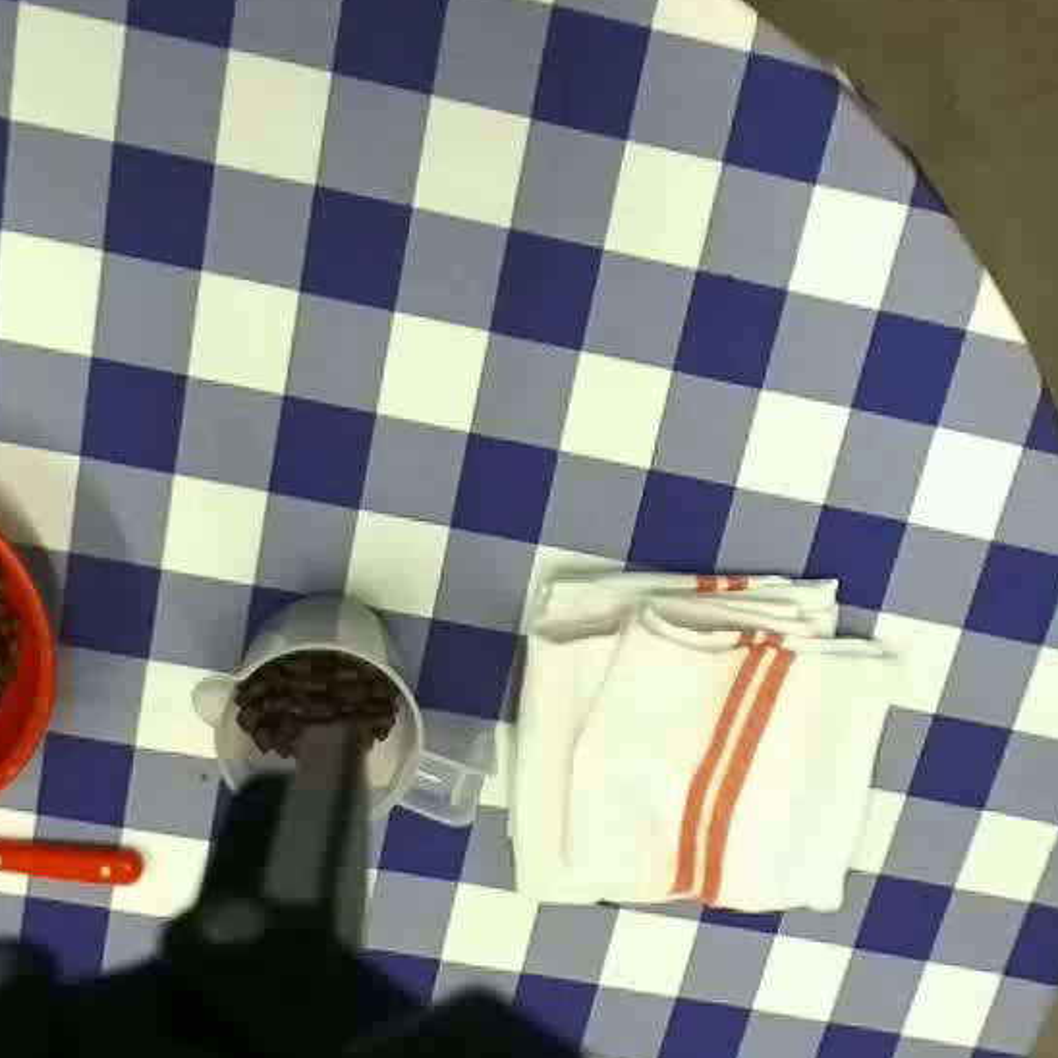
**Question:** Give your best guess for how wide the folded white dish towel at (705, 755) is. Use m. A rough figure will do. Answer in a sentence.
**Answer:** The real width of the folded white dish towel at (705, 755) is roughly 0.17 meters.

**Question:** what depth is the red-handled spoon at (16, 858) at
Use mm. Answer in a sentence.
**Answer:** In camera coordinates, the red-handled spoon at (16, 858) has a depth of 659 millimeters.

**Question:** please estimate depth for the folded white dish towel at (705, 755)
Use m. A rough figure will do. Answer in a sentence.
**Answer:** Seen from the camera, the folded white dish towel at (705, 755) lies at a depth of 0.65 meters.

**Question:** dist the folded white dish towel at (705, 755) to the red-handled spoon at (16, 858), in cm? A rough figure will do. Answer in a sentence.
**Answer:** In the real scene, the folded white dish towel at (705, 755) and the red-handled spoon at (16, 858) are separated by 32 centimeters, point to point.

